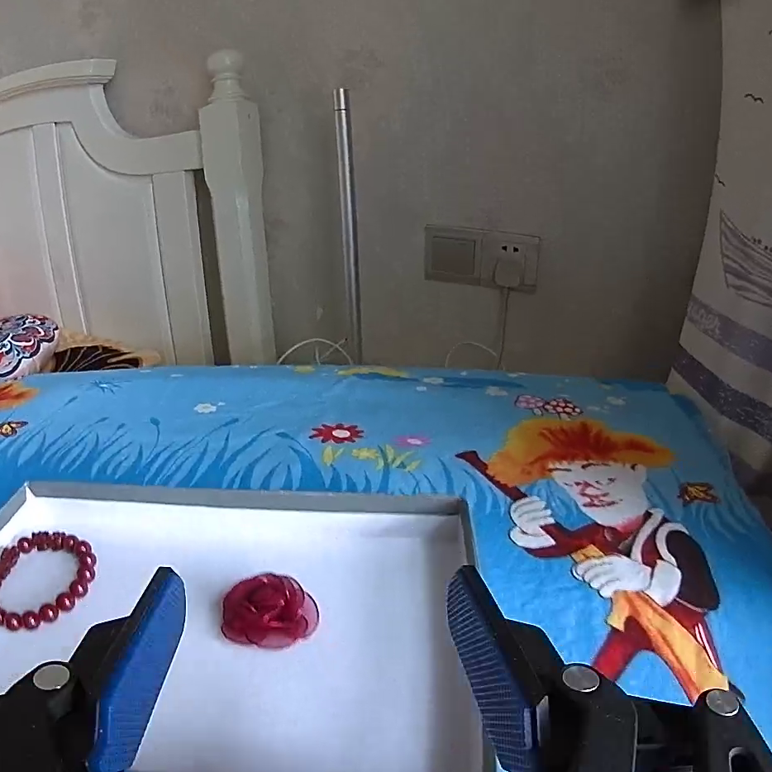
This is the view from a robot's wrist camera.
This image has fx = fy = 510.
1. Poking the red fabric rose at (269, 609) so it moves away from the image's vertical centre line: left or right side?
right
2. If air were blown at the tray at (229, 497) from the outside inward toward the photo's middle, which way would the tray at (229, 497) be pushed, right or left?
right
